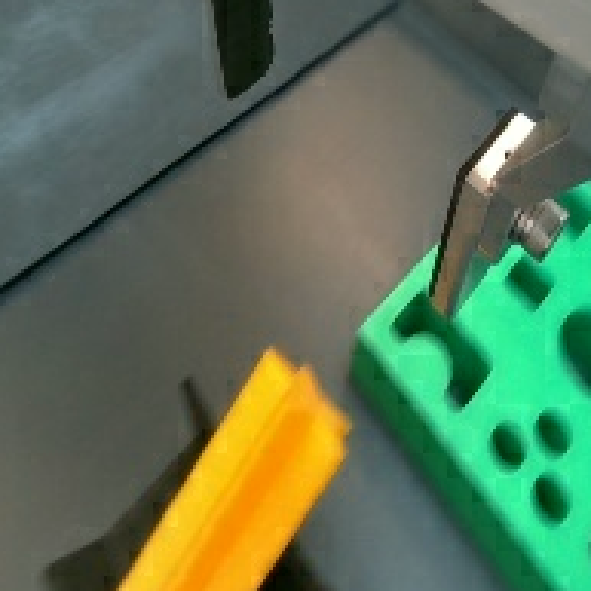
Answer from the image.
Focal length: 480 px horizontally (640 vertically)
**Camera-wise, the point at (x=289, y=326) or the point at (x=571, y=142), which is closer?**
the point at (x=571, y=142)

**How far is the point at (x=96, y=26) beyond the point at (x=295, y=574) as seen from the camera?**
roughly 13.7 cm

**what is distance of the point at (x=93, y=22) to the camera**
roughly 38.8 cm

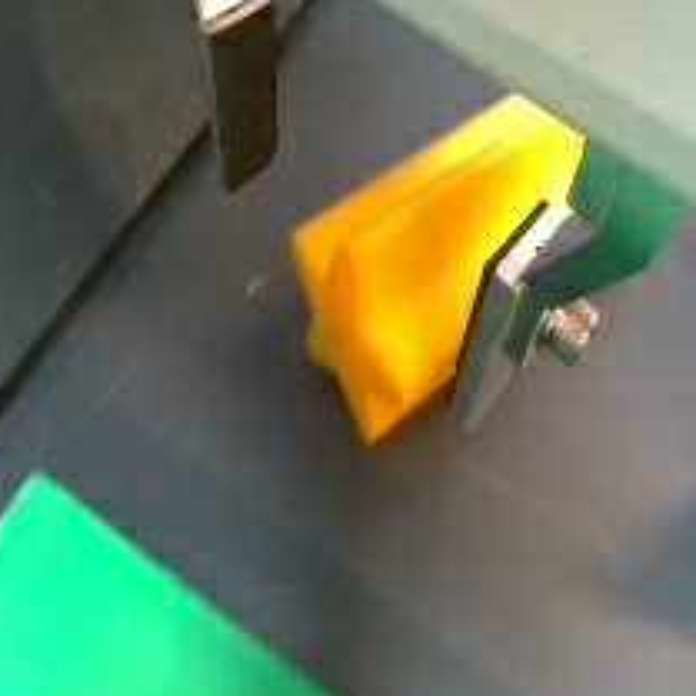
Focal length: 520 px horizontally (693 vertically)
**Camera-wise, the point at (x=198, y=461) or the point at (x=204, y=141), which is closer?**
the point at (x=198, y=461)

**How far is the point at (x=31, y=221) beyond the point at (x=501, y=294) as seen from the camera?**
roughly 6.0 cm

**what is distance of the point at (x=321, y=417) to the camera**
roughly 16.7 cm

